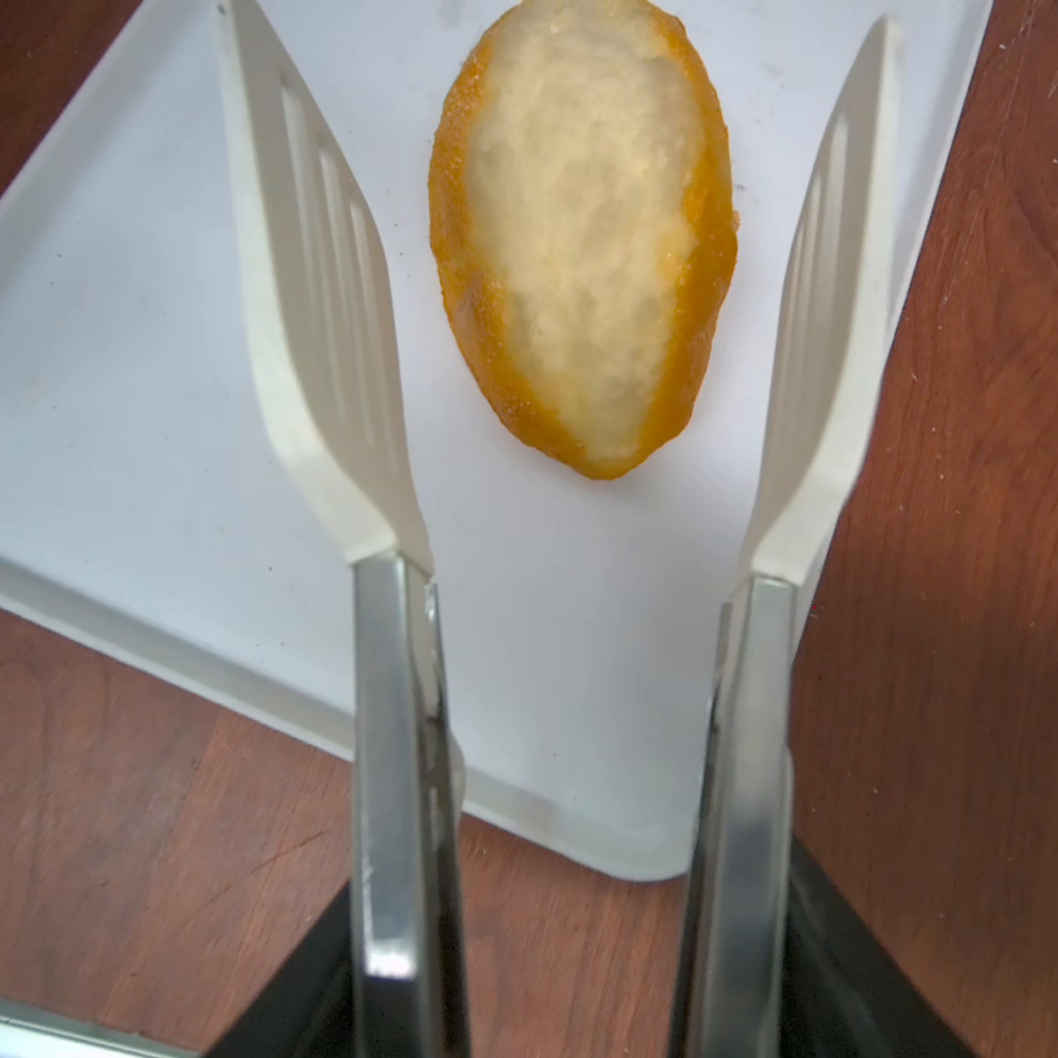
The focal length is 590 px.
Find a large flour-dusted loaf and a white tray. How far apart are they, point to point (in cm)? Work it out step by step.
Large flour-dusted loaf: at (580, 156), depth: about 15.0 cm
White tray: at (69, 475), depth: about 17.0 cm
Offset in the image plane: about 16.4 cm
Depth offset = 17.0 - 15.0 = 2.0 cm
Total distance = sqrt(offset in the image plane^2 + depth offset^2) = sqrt(16.4^2 + 2.0^2) = 16.5 cm
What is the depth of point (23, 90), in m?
0.19
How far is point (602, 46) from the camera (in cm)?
15.3
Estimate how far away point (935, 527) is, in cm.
22.0
